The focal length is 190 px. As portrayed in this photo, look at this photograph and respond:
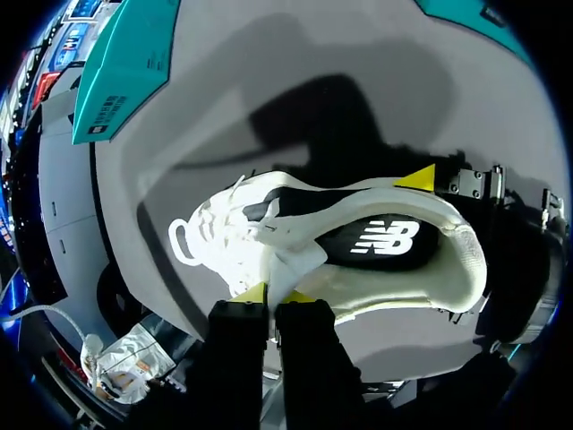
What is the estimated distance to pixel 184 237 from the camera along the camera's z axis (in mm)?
296

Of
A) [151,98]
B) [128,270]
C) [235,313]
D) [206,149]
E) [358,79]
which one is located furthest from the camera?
[128,270]

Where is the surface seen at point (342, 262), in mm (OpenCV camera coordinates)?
(57, 43, 162)

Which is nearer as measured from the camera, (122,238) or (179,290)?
(179,290)

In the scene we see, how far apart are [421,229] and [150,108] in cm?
45.0

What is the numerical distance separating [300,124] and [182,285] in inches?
15.03

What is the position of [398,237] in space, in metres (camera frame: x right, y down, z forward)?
(0.098, 0.019, 0.134)

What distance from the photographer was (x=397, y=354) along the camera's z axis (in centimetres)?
20.2

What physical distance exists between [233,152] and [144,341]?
4.335 ft

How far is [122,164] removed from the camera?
1.160ft

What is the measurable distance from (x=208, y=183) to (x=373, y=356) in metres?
0.38

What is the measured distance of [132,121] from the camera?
29.9cm

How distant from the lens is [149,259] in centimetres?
39.5

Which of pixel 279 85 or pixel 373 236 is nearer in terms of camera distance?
pixel 373 236

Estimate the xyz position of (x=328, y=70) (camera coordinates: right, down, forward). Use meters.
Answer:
(0.050, -0.149, 0.150)

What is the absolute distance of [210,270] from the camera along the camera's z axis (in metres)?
0.29

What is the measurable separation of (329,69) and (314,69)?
16mm

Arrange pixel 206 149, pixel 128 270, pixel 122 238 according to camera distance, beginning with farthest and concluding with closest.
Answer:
pixel 128 270, pixel 122 238, pixel 206 149

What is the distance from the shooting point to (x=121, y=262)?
1.789 feet

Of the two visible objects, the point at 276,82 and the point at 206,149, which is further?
the point at 206,149

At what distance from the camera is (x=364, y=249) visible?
0.15 metres

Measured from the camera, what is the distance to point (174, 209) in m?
0.29

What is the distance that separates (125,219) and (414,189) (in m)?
0.61
